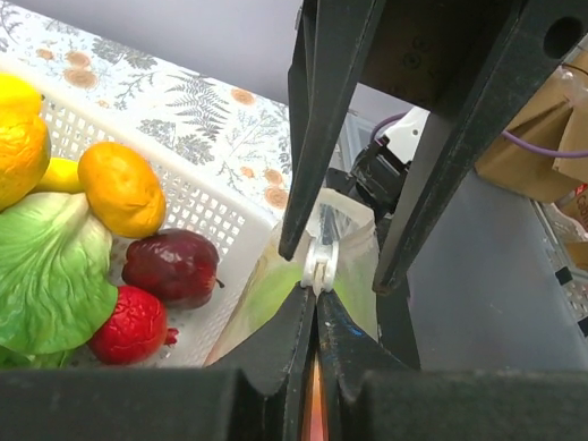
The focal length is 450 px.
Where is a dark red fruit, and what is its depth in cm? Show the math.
Location: (171, 266)
Edge pixels: (126, 257), (215, 277)
Apparent span = √((215 − 126)² + (277 − 257)²) = 91 px
Real span ≈ 8.1 cm
Distance = focal length × real span ÷ apparent span = 450 × 8.1 ÷ 91 = 40.1 cm
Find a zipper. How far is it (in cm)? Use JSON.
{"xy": [322, 253], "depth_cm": 13.9}
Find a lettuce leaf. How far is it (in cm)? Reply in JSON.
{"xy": [28, 281], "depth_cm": 30.1}
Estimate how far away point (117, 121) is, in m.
0.420
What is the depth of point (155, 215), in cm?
39.2
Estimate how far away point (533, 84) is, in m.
0.110
